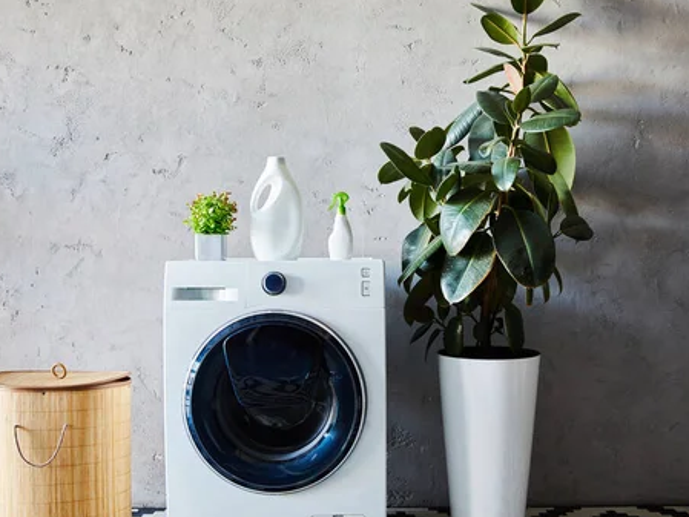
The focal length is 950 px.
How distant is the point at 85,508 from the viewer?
8.41 feet

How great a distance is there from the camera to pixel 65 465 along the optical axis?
2.54 metres

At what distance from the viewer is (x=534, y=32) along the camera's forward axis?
3005 mm

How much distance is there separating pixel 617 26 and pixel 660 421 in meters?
1.28

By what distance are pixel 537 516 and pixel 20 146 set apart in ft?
6.59

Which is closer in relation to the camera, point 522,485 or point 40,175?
point 522,485

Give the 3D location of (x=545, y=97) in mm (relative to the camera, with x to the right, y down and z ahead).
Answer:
(533, -427, 2497)

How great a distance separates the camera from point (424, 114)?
3.02m

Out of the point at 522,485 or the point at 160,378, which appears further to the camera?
the point at 160,378

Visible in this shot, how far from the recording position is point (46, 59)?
3.04 m

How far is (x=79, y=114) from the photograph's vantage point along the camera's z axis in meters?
3.04

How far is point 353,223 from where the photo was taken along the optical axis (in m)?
3.04

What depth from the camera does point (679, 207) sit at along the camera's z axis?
9.96ft

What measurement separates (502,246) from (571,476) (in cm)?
103

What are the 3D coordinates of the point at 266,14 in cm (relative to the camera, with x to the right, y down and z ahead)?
(-25, -78, 302)

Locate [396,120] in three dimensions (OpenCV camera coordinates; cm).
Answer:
(17, -44, 302)

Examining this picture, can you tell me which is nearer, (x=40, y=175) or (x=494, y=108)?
(x=494, y=108)

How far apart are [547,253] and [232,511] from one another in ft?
3.50

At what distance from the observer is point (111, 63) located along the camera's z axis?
3033mm

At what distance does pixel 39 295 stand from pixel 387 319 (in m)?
1.12

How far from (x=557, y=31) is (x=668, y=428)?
1.34 meters
